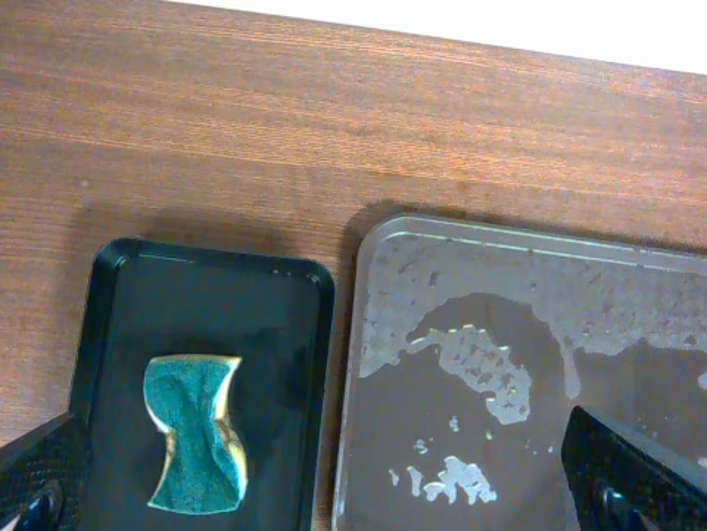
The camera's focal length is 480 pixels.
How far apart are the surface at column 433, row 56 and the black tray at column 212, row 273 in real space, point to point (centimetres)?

about 30.2 cm

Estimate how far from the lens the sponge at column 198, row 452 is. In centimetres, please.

about 35.4 cm

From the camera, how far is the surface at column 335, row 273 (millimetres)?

about 426 mm

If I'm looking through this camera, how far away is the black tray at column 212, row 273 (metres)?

about 0.403 m

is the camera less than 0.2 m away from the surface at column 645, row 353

no

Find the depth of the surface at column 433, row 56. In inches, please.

about 18.8 in

